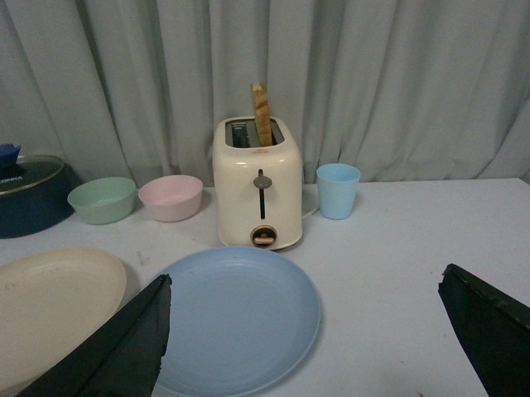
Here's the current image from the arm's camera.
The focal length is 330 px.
Query: Based on the hand-eye camera, up or down to aim at the blue plate at (237, 318)? Answer in a sentence.
Result: To be aimed dead at the blue plate at (237, 318), I should move in my camera view down.
Query: Left or right of the gripper: the blue plate at (237, 318)? Answer in a sentence.
Result: To bring the tool in line with the blue plate at (237, 318), nudge it left.
Query: how much further does the gripper need to advance to be level with the blue plate at (237, 318)
Answer in a sentence.
Result: The along-axis distance from the fingertips to the blue plate at (237, 318) works out to 20.4 centimeters.
